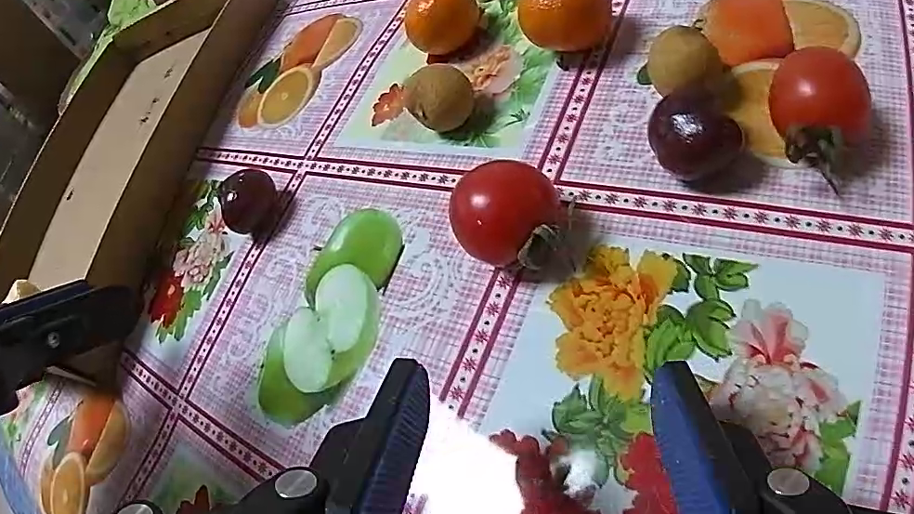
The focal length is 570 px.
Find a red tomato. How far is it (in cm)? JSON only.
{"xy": [502, 209], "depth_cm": 16.1}
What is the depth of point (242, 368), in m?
0.197
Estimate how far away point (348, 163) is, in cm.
23.8
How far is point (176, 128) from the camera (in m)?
0.275
